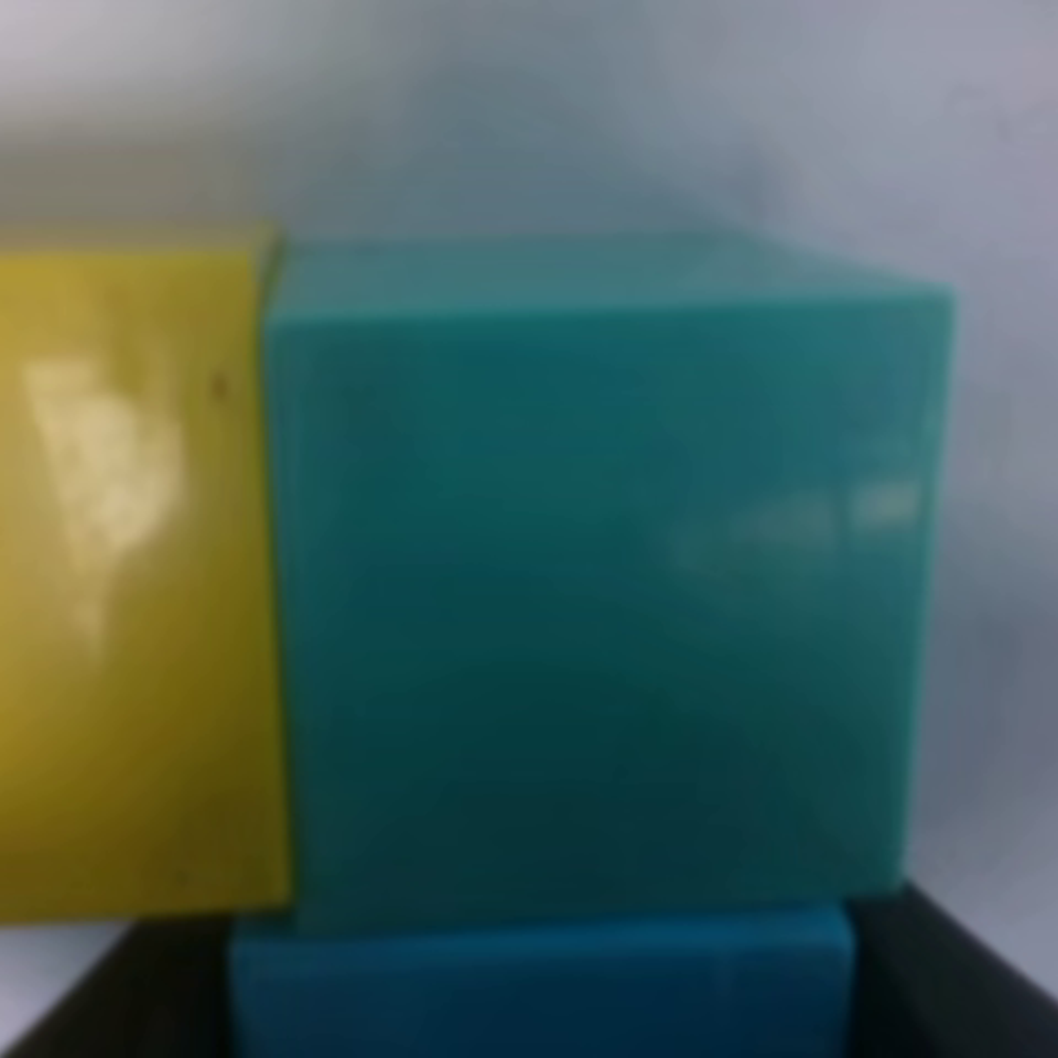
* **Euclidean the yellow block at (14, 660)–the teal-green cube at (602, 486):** 3.8 centimetres.
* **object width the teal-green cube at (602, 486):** 4.1 centimetres.
